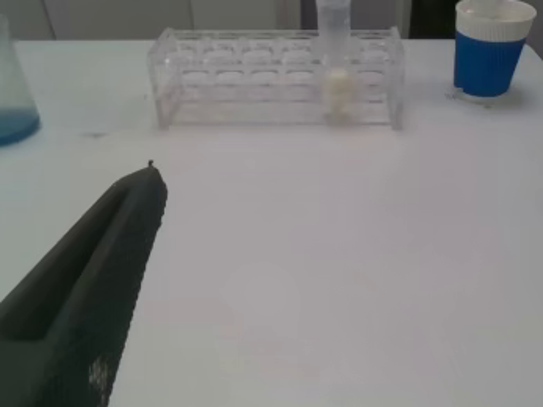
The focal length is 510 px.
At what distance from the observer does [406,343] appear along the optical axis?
0.965ft

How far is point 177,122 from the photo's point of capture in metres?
0.520

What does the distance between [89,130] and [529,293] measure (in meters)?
0.424

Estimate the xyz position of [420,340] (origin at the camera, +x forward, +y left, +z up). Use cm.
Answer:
(29.5, -8.9, -8.2)

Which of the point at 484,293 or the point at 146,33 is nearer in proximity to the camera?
the point at 484,293

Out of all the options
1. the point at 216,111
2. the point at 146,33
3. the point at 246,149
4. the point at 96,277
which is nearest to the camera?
the point at 96,277

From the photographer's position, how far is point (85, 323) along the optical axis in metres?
0.087

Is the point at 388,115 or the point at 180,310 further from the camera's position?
the point at 388,115

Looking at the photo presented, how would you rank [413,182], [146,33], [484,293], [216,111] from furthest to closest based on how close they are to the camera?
[146,33]
[216,111]
[413,182]
[484,293]

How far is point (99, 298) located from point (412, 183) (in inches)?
14.06

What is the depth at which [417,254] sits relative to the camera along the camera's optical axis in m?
0.350

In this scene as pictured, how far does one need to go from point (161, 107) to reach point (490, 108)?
0.334 meters

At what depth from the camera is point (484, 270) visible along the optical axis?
335 millimetres

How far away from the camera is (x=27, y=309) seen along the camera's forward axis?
8.7 cm

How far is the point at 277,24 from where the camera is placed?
113.8 cm

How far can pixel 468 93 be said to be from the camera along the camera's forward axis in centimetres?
52.7

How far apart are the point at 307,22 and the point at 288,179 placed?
92.8 centimetres

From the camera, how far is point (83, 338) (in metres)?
0.087

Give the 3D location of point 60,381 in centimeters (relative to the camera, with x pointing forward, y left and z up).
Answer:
(7.9, 3.2, -2.7)

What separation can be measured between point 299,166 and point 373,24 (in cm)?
93.9

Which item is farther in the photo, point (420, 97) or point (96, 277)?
point (420, 97)

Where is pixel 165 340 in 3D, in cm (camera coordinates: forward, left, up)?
(31.1, 6.3, -8.3)

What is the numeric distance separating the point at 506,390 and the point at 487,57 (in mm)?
347
